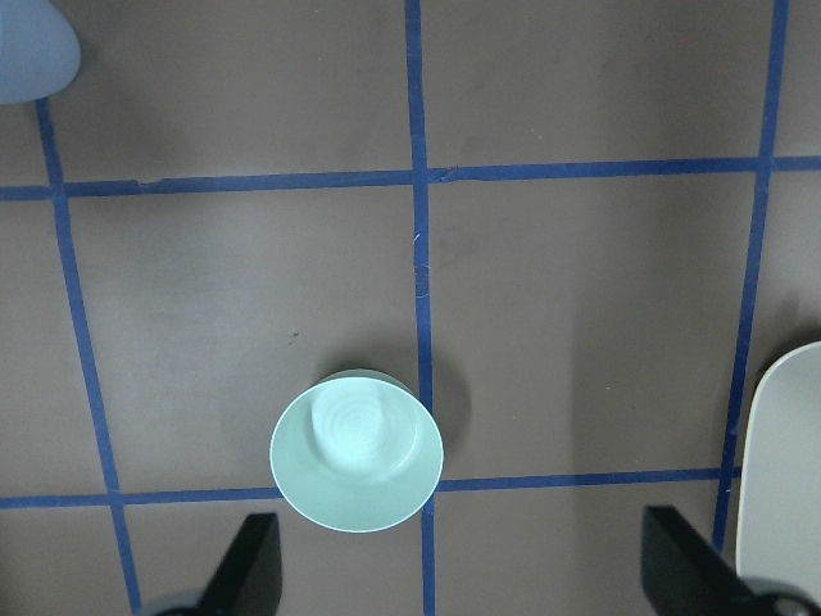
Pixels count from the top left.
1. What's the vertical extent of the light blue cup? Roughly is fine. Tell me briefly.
The light blue cup stands 39 mm high.
